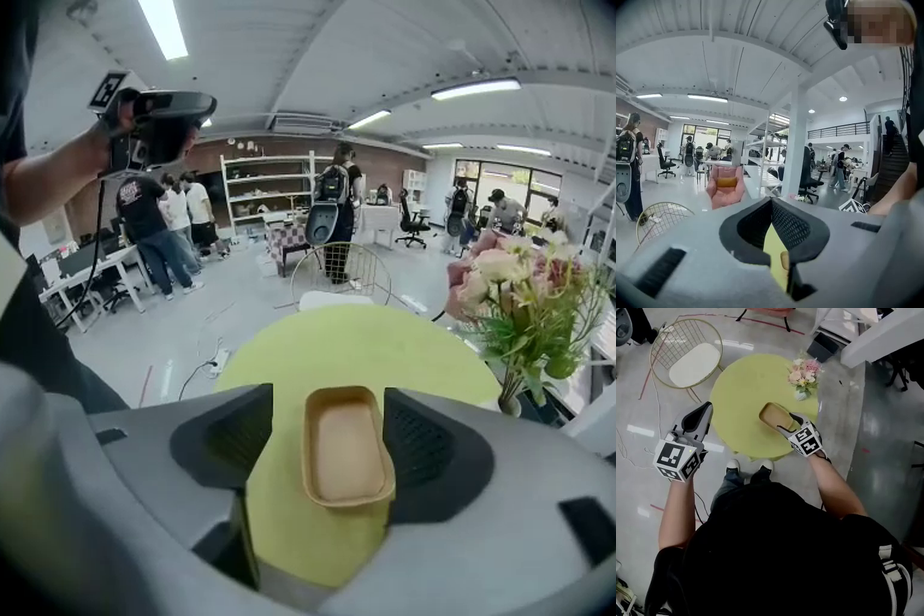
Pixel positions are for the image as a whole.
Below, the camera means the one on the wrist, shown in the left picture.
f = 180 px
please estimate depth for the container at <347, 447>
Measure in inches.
Somewhere near 9.1 inches.

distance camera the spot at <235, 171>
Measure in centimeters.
330.5 centimeters, roughly.

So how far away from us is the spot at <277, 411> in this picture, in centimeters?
That's 30.2 centimeters.

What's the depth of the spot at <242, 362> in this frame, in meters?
Maybe 0.400 meters.

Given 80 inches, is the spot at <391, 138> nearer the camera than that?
nope

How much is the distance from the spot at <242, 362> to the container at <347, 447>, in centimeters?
~27.9 centimeters

